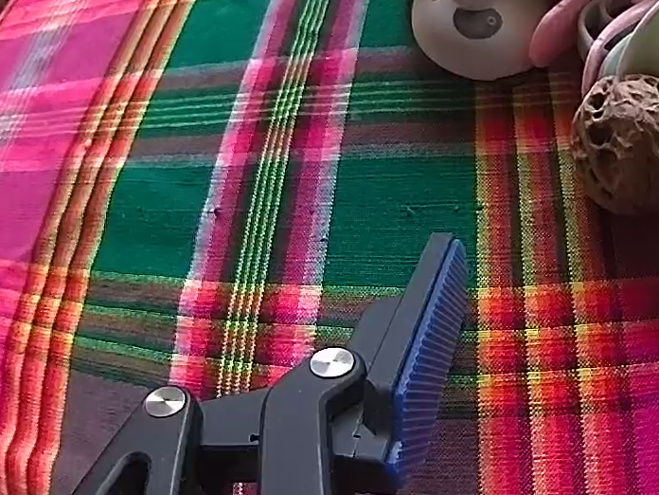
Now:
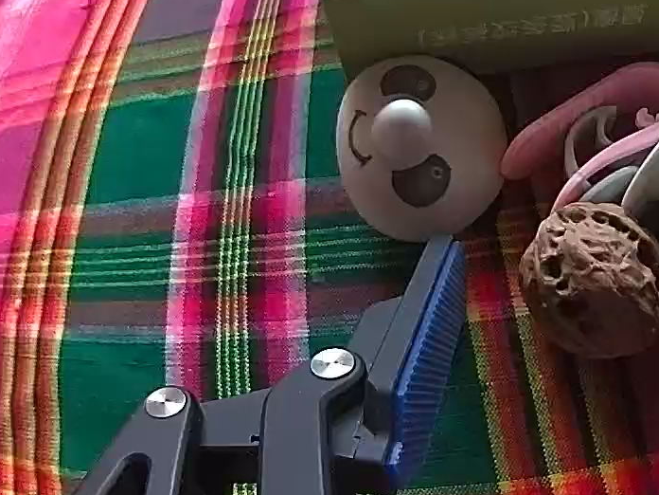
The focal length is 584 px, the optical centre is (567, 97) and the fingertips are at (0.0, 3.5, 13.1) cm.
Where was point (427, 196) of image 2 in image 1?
[481, 33]
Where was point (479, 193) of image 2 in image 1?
[517, 54]
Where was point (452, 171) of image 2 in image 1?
[502, 22]
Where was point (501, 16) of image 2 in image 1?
out of view
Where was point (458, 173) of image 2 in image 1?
[506, 26]
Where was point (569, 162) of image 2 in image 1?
[582, 41]
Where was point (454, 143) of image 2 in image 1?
[506, 6]
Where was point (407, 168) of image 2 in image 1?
[471, 10]
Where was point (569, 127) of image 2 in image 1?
[583, 8]
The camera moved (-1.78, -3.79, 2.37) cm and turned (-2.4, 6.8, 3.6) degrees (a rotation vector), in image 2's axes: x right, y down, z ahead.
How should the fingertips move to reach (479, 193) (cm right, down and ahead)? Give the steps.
In image 1: (517, 54)
Lens distortion: small
With the camera's turn undone = (517, 54) rotated by (2.4, -6.8, -3.6) degrees = (442, 34)
Parallax in y = 34 − 193 = -159 px
Pixels from centre = 34 − 97 = -63 px
Depth = (focal length × move down − pixels from centre × move ahead) ÷ parallax = (584 × (-3.79) − (-63) × 2.37) ÷ (-159) = (-2213.36 − (-149.31)) ÷ (-159) = -2064.05 ÷ (-159) = 13.0 cm
Right of the camera = (x − centre x) × depth ÷ focal length = (479 − 567) × 13.0 ÷ 584 = -2.0 cm
Down from the camera = (y − centre y) × depth ÷ focal length = (193 − 97) × 13.0 ÷ 584 = 2.1 cm
From the fingertips = (right, down, depth) − fingertips = (-2.0, 2.1, 13.0) − (0.0, 3.5, 13.1) = (-2.0, -1.4, -0.1) cm
Between the fingers? maybe
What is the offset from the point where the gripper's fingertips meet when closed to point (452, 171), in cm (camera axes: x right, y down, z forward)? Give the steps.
In image 1: (502, 22)
Lens distortion: small
With the camera's turn undone = (502, 22) rotated by (2.4, -6.8, -3.6) degrees = (424, 2)
Parallax in y = 2 − 171 = -169 px
Pixels from centre = 2 − 97 = -95 px
Depth = (focal length × move down − pixels from centre × move ahead) ÷ parallax = (584 × (-3.79) − (-95) × 2.37) ÷ (-169) = (-2213.36 − (-225.15)) ÷ (-169) = -1988.21 ÷ (-169) = 11.8 cm
Right of the camera = (x − centre x) × depth ÷ focal length = (452 − 567) × 11.8 ÷ 584 = -2.3 cm
Down from the camera = (y − centre y) × depth ÷ focal length = (171 − 97) × 11.8 ÷ 584 = 1.5 cm
From the fingertips = (right, down, depth) − fingertips = (-2.3, 1.5, 11.8) − (0.0, 3.5, 13.1) = (-2.3, -2.0, -1.3) cm
Between the fingers? no
